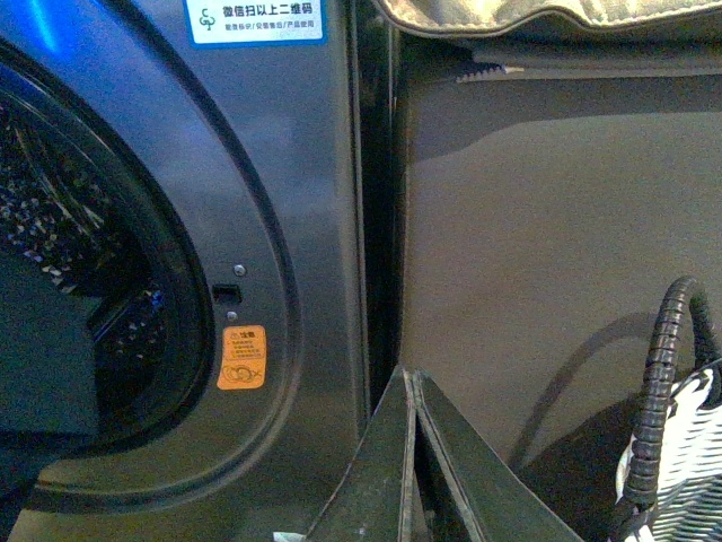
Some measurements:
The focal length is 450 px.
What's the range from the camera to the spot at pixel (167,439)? 15.2 in
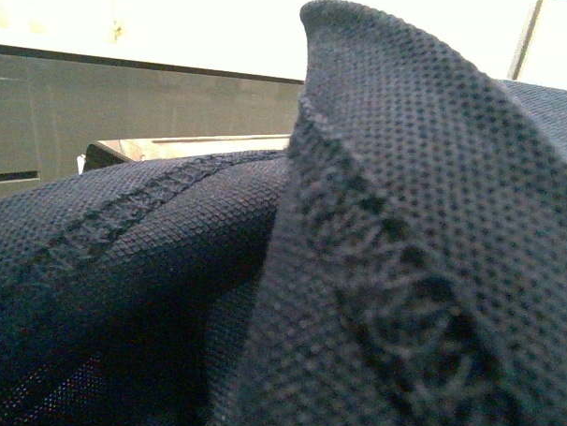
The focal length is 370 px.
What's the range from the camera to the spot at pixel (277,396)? 2.2 in
